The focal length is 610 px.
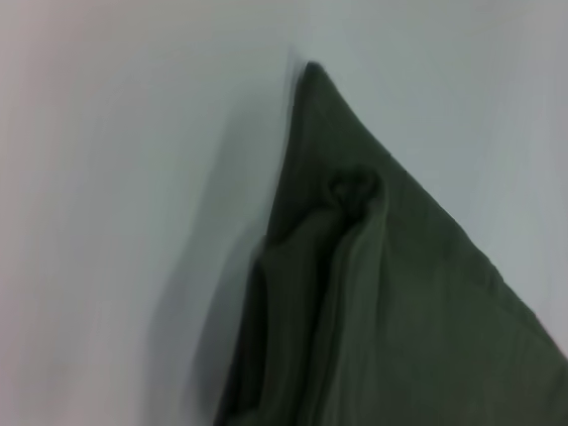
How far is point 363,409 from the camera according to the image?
31.4cm

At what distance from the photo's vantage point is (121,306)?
0.685 feet

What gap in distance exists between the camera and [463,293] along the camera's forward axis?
1.413ft

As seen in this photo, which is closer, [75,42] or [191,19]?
[75,42]

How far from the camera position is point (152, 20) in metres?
0.237

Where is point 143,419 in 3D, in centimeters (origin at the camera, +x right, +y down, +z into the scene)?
(-4.8, 7.1, 21.1)

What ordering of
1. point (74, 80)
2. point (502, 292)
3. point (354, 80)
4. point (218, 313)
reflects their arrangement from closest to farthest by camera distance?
point (74, 80) → point (218, 313) → point (354, 80) → point (502, 292)

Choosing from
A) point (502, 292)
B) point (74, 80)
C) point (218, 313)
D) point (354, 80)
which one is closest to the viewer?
point (74, 80)

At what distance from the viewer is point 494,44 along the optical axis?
1.797 ft

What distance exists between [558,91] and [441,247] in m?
0.383

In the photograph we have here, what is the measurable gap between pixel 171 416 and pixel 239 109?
13.0cm

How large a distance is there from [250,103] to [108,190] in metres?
0.090

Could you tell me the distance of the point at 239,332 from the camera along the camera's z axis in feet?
0.831

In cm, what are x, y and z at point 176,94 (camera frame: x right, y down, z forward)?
(-4.2, -4.7, 24.1)

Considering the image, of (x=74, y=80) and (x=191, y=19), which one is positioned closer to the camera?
(x=74, y=80)

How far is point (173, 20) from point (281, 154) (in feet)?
0.258

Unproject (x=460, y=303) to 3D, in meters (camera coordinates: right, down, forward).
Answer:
(0.120, 0.062, 0.423)

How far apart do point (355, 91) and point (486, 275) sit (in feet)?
0.671

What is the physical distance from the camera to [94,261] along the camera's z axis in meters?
0.203

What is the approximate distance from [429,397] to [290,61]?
216mm

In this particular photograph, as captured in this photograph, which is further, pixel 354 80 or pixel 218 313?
pixel 354 80

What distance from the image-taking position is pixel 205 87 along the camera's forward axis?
25.5 cm

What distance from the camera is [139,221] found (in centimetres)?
21.9
